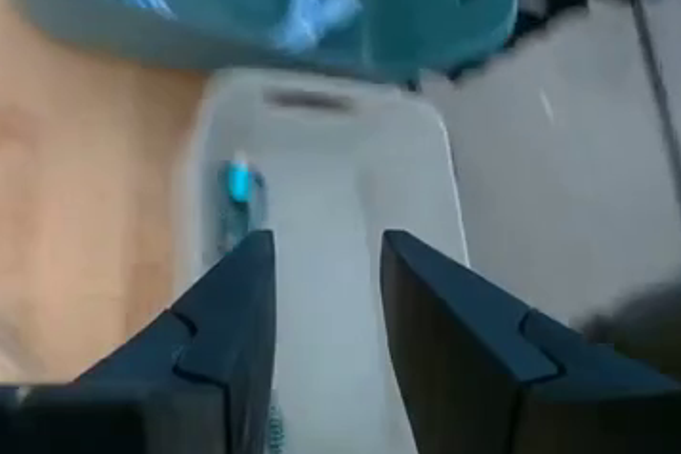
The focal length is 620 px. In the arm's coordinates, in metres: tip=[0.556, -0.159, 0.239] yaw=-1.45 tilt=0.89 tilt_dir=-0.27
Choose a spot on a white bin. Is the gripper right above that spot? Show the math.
White bin: at (342, 140)
Going straight down, the gripper lands at: (89, 372)
Error right in the image ~ 0.127 m
Error up in the image ~ 0.135 m
Image right, in the arm's axes = (cos(yaw), sin(yaw)) = (cos(-1.45), sin(-1.45)) = (0.121, -0.993)
Image up, in the arm's axes = (-sin(yaw), cos(yaw)) = (0.993, 0.121)
Move = error right * image right + error up * image up = 0.127 * (0.121, -0.993) + 0.135 * (0.993, 0.121) = (0.149, -0.110) m
Goal = tip + move = (0.556, -0.159) + (0.149, -0.110) = (0.705, -0.269) m
Distance to move = sqrt(0.149**2 + (-0.110)**2) = 0.185 m
Lined up (within 0.02 m)? 0.185 >= 0.02, so no
